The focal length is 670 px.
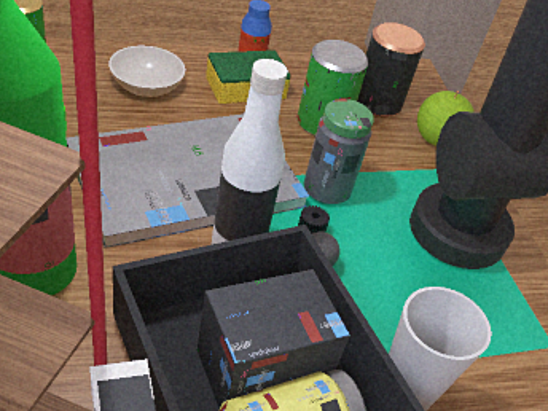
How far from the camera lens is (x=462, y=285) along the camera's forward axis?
30.07 inches

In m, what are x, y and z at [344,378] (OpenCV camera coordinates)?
(0.061, 0.150, 0.562)

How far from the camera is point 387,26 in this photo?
0.95 metres

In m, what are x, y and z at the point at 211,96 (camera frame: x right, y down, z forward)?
(-0.088, -0.149, 0.953)

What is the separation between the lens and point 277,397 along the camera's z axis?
535 millimetres

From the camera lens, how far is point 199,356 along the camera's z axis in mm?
628

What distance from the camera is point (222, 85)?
0.92 meters

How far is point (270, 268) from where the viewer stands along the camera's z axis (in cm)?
69.9

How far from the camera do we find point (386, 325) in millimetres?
702

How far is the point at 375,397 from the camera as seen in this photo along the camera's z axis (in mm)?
601

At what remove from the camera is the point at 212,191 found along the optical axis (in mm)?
782
